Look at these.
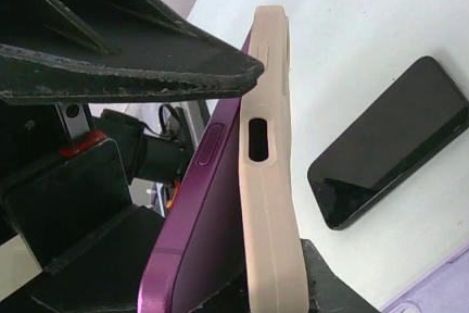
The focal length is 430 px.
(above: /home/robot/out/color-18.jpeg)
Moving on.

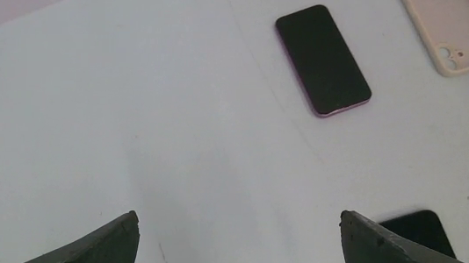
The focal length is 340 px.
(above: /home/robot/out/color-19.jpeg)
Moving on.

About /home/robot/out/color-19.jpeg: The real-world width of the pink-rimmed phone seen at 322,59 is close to 2.7 inches.
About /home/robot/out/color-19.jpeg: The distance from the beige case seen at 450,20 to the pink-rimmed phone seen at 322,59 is 6.5 inches.
